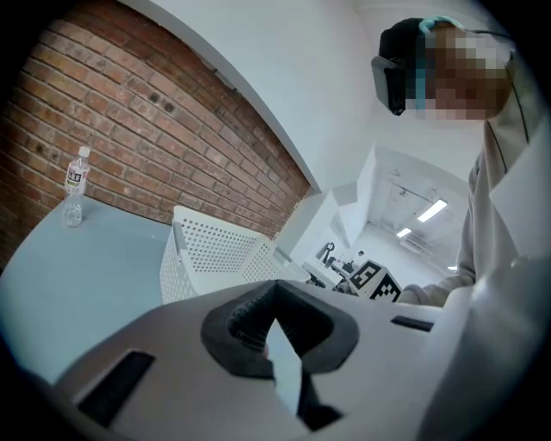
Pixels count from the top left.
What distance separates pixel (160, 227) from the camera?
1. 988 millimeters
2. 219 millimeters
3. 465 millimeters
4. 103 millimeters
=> 3.
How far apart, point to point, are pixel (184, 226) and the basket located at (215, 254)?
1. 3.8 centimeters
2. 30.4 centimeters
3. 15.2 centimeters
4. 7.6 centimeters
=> 3.
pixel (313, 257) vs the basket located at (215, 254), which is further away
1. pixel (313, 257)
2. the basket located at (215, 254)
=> 1.
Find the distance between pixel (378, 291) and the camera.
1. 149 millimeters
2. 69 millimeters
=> 1.
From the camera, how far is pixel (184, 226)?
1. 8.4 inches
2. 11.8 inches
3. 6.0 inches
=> 2.
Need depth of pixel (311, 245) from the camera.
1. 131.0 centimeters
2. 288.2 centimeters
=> 1.
